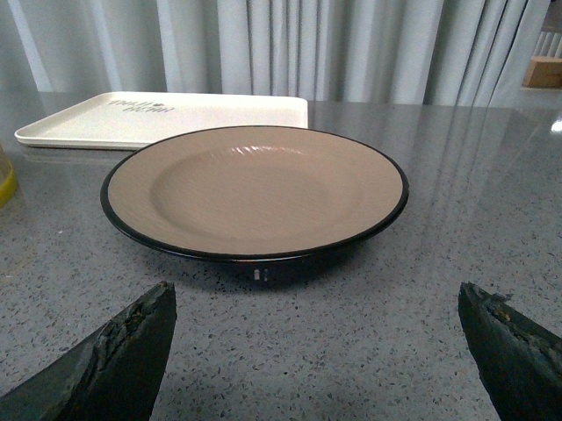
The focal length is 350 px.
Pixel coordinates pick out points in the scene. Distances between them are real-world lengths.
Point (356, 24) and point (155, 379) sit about 68.9 cm from each other.
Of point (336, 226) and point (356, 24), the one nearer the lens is point (336, 226).
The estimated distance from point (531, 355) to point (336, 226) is 15.6 cm.
